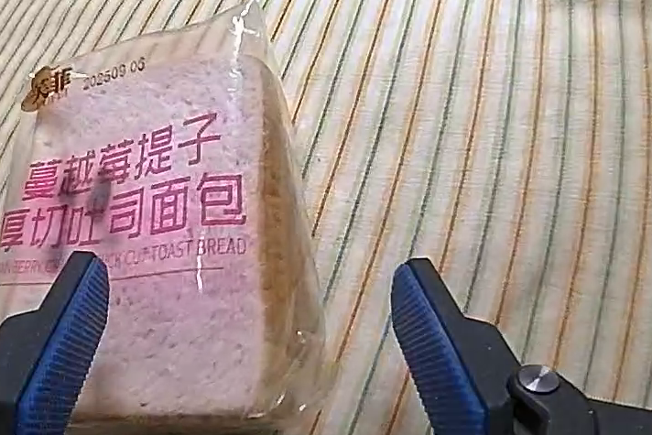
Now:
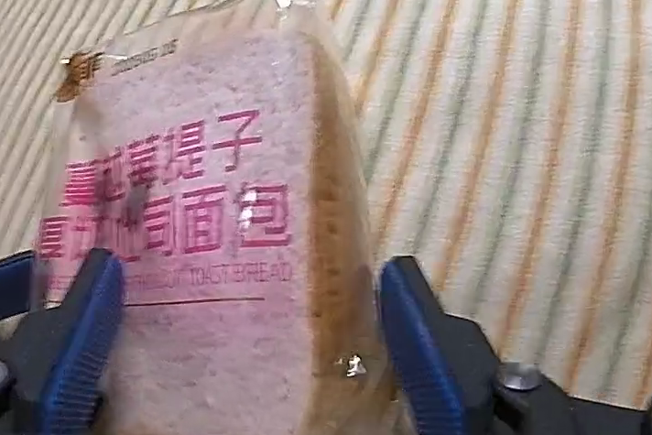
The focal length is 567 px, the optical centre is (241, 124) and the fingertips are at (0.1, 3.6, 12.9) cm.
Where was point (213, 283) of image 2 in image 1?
[175, 260]
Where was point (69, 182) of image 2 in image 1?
[30, 179]
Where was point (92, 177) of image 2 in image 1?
[54, 174]
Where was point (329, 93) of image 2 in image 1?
[273, 107]
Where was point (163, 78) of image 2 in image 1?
[123, 92]
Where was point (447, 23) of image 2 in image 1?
[372, 51]
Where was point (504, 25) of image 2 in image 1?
[423, 52]
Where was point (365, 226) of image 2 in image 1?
[303, 221]
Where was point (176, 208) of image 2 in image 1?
[145, 197]
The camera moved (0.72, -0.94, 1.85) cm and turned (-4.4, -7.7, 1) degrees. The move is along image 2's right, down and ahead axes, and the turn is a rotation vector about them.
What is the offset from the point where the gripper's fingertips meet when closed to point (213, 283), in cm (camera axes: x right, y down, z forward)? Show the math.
In image 1: (175, 260)
Lens distortion: small
Corrected for the turn = (175, 260) rotated by (4.4, 7.7, -1) degrees = (254, 214)
Parallax in y = 214 - 283 = -69 px
Pixels from centre = 214 - 124 = 90 px
Depth = (focal length * move down - pixels from centre * move ahead) / parallax = (567 * (-0.94) - 90 * 1.85) / (-69) = (-532.98 - 166.5) / (-69) = -699.48 / (-69) = 10.1 cm
Right of the camera = (x - centre x) * depth / focal length = (213 - 241) * 10.1 / 567 = -0.5 cm
Down from the camera = (y - centre y) * depth / focal length = (283 - 124) * 10.1 / 567 = 2.8 cm
From the fingertips = (right, down, depth) - fingertips = (-0.5, 2.8, 10.1) - (0.1, 3.6, 12.9) = (-0.6, -0.8, -2.8) cm
Is that point where the fingertips would close? maybe
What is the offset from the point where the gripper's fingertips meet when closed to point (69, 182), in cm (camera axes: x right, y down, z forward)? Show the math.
In image 1: (30, 179)
Lens distortion: too large to triangulate
Depth ≈ 13.5 cm
Right of the camera ≈ -4.3 cm
Down from the camera ≈ 1.4 cm
From the fingertips = (right, down, depth) - fingertips = (-4.3, 1.4, 13.5) - (0.1, 3.6, 12.9) = (-4.4, -2.2, 0.6) cm
Is that point where the fingertips would close? no
